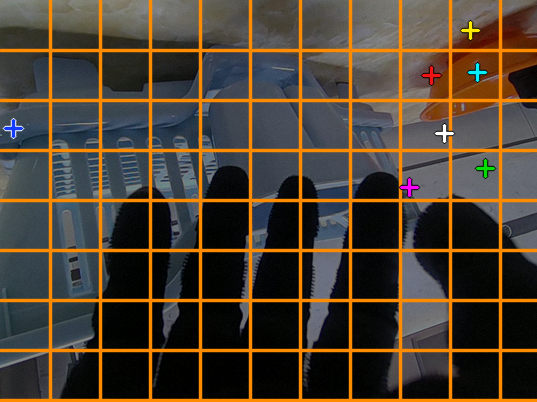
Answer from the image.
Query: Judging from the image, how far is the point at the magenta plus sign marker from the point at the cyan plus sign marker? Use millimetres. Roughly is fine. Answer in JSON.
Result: {"estimate_mm": 351}
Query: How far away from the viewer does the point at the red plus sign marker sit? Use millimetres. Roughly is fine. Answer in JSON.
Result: {"estimate_mm": 435}
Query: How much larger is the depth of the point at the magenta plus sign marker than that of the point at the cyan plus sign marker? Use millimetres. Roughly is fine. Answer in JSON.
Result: {"estimate_mm": 324}
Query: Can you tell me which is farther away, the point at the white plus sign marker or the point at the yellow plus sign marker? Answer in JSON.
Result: {"estimate": "point at the white plus sign marker"}
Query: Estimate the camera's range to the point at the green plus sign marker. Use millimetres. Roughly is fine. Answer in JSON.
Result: {"estimate_mm": 721}
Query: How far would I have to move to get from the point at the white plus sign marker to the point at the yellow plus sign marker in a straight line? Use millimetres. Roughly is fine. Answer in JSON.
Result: {"estimate_mm": 419}
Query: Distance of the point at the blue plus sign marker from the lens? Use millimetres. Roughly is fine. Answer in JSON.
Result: {"estimate_mm": 184}
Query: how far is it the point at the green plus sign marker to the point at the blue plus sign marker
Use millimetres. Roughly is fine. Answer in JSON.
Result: {"estimate_mm": 857}
